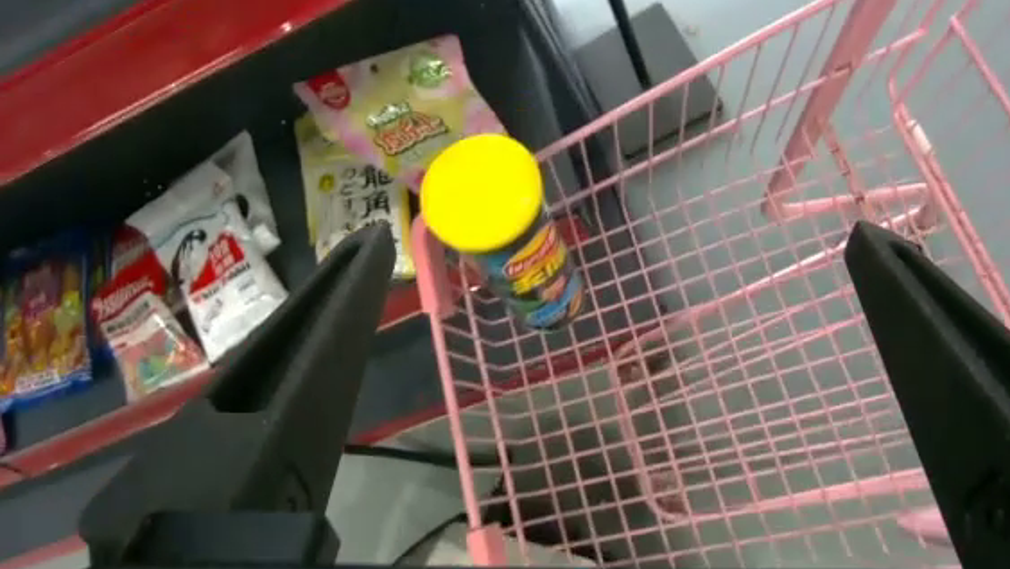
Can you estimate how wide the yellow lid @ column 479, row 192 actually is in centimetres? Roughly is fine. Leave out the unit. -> 7
